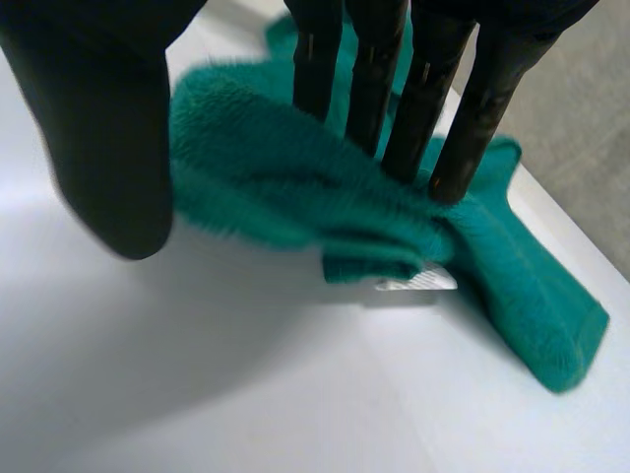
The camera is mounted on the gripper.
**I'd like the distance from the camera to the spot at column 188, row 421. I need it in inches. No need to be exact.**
7

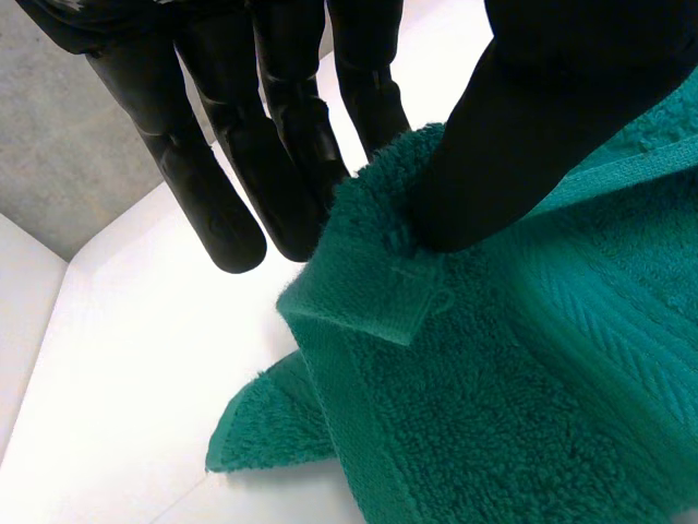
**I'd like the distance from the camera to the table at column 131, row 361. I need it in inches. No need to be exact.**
12

